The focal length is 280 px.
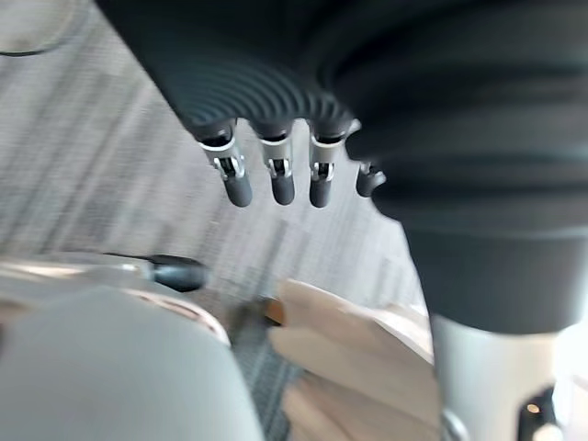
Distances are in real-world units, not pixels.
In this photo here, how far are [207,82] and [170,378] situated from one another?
0.317ft

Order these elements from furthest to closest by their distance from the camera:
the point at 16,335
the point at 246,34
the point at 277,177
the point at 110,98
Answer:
1. the point at 110,98
2. the point at 277,177
3. the point at 16,335
4. the point at 246,34

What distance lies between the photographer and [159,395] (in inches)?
3.61

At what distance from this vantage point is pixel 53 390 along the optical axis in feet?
0.277

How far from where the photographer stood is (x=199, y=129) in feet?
0.360

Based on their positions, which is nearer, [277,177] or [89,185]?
[277,177]

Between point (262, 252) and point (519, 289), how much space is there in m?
0.610

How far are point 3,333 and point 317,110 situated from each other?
0.432ft

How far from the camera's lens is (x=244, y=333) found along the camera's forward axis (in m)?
0.628

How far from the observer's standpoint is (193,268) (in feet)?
1.864

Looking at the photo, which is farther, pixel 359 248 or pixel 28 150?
pixel 359 248

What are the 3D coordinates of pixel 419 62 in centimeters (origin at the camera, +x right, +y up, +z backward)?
(2.0, 2.9, -4.9)

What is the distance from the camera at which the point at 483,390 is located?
90 millimetres

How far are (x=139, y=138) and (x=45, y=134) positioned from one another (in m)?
0.146

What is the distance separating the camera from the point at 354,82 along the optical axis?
0.192ft

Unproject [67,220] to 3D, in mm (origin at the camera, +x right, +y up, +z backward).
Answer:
(-415, 14, -492)

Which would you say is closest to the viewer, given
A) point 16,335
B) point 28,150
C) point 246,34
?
point 246,34

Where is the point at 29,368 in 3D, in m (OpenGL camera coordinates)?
(-0.087, -0.045, -0.088)

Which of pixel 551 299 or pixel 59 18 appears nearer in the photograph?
pixel 551 299

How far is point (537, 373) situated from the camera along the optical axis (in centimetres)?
8.1

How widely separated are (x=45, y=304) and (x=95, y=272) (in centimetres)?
9.3

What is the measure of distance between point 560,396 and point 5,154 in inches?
28.18

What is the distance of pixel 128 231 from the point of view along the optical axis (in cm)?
53.4
